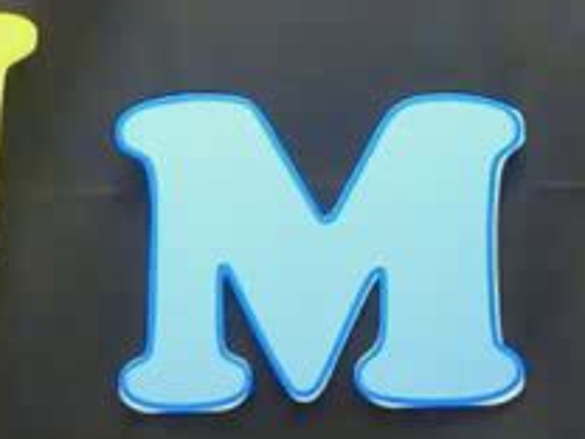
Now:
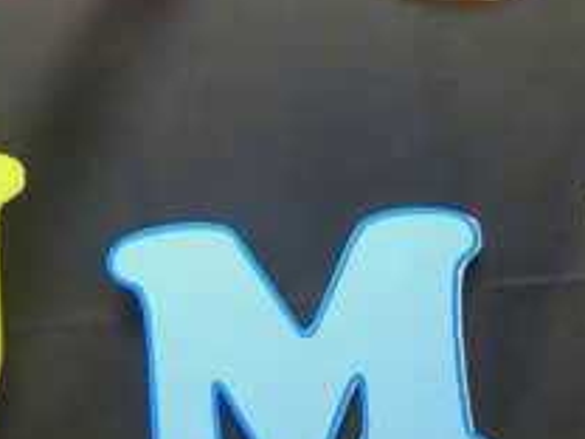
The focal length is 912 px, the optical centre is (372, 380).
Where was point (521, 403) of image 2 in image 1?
[556, 315]
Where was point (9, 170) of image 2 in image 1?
[22, 31]
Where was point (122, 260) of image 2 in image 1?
[132, 129]
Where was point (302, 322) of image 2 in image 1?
[322, 207]
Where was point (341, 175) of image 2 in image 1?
[377, 58]
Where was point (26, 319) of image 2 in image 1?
[26, 189]
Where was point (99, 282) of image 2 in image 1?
[107, 153]
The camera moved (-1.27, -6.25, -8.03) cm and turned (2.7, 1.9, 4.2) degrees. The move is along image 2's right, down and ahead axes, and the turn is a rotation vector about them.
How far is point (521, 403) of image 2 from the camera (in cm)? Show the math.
Match in image 1: (556, 315)
Lens distortion: too large to triangulate
Depth by eye ~ 86.9 cm
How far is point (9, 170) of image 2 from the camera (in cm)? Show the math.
Match in image 1: (22, 31)
Lens distortion: too large to triangulate
Depth by eye ~ 81.5 cm
